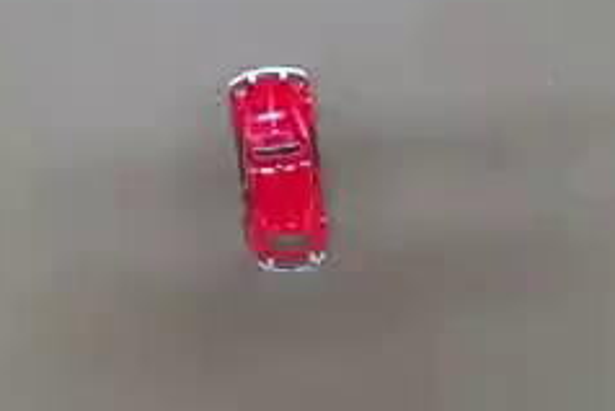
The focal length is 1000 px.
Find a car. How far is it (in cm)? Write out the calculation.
Location: (280, 174)
Edge pixels: (268, 67), (291, 270)
Size in pixels = √((291 - 268)² + (270 - 67)²) = 204 px
Physical size ≈ 11.4 cm
Distance = focal length × physical size / size in pixels = 1000 × 11.4 / 204 = 55.9 cm
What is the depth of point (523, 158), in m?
0.57
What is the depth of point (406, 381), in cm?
58.9
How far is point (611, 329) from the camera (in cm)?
58.3
